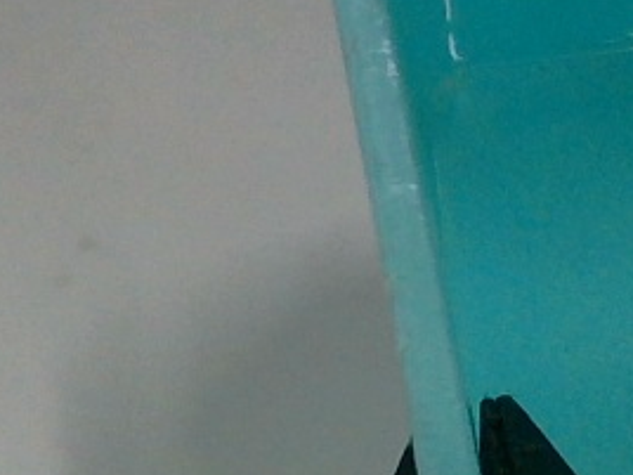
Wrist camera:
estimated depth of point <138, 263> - 23.4 centimeters
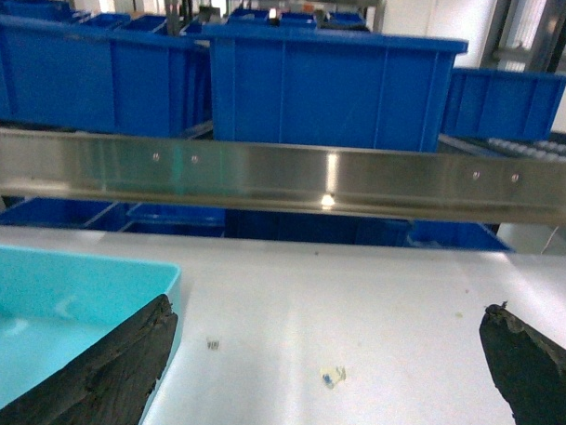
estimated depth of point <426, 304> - 51.9 centimeters
